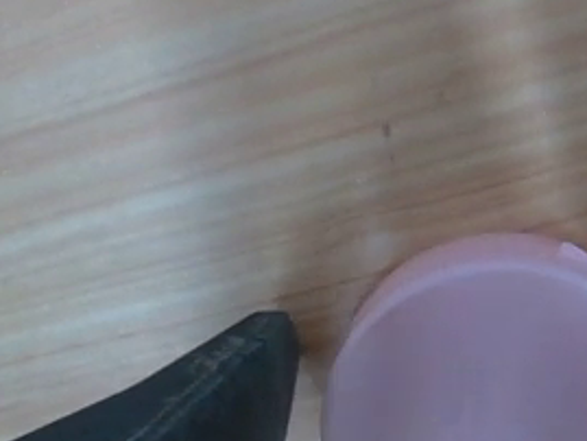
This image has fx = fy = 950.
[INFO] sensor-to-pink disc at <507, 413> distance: 0.13 m
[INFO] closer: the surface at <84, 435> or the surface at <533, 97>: the surface at <84, 435>
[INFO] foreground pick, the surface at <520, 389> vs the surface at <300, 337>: the surface at <520, 389>
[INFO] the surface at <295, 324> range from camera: 0.15 m
